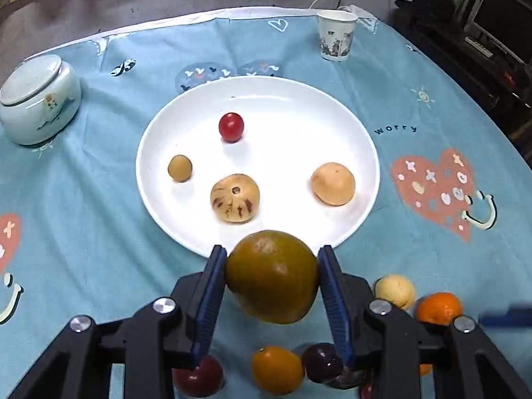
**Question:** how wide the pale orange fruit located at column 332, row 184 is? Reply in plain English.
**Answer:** About 0.046 meters across.

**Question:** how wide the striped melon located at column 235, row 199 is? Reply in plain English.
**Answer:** About 0.044 meters across.

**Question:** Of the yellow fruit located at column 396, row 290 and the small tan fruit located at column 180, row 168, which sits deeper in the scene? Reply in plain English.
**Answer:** Farther: the small tan fruit

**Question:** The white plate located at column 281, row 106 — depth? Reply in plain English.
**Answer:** That's 0.364 meters.

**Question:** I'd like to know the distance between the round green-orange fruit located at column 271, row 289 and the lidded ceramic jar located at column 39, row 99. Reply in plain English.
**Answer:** roughly 0.360 meters

